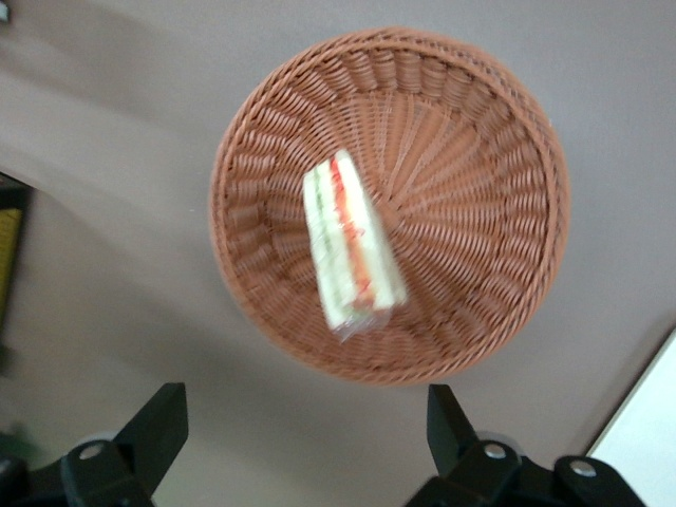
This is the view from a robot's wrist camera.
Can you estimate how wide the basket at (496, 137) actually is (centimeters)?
approximately 28.9 centimeters
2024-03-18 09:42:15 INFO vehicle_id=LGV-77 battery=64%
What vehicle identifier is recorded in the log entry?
LGV-77
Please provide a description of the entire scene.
A round, brown woven basket rests on a plain grey surface and holds a wrapped sandwich with white bread and a red and green filling. Two black gripper fingers are visible along the bottom edge. A black and yellow object is partly in view at the left, and the corner of a pale, flat object appears at the lower right.
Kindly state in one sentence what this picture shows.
The picture shows a wrapped sandwich lying in a round wicker basket on a grey surface, with black gripper fingers at the bottom edge.
